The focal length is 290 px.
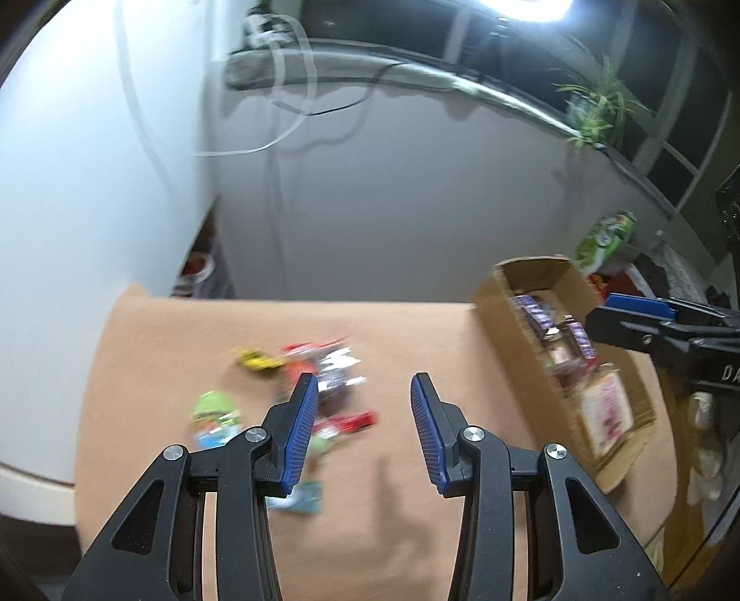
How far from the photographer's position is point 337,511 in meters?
0.173

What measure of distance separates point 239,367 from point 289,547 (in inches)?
6.14

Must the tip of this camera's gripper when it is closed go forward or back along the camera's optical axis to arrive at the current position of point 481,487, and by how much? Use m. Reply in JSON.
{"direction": "back", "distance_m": 0.076}

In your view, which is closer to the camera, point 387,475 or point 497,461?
point 497,461

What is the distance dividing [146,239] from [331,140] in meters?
0.394

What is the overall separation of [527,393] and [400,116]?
0.519 meters

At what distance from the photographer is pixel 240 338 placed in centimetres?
24.1

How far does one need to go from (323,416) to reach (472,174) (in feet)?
1.999

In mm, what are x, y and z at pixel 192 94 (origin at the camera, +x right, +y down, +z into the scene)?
(-295, -363, 315)

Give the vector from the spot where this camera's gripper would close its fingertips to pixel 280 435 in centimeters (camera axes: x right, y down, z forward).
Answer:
(-2.5, 0.4, -5.3)

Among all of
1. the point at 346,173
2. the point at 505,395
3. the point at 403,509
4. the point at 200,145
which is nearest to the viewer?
the point at 403,509

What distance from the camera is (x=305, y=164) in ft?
1.778

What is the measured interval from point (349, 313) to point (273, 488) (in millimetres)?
218

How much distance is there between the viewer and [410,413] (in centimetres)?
22.9

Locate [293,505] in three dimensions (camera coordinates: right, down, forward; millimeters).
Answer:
(-52, 144, 166)

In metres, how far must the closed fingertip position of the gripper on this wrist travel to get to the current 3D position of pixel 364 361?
0.120

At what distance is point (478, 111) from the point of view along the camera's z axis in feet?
1.467

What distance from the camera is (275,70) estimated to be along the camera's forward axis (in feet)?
1.156

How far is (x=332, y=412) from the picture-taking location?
0.673 feet

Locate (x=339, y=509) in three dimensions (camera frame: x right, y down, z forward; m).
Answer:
(-0.019, 0.152, 0.174)

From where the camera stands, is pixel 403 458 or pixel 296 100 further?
pixel 296 100

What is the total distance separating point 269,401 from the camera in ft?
0.704

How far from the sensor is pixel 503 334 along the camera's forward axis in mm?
258

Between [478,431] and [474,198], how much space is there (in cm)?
67.6

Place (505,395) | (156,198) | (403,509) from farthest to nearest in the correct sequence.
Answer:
(156,198), (505,395), (403,509)

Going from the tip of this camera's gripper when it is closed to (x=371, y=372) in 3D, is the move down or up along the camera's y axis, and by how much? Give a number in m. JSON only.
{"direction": "down", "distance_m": 0.023}

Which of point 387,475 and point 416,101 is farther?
point 416,101
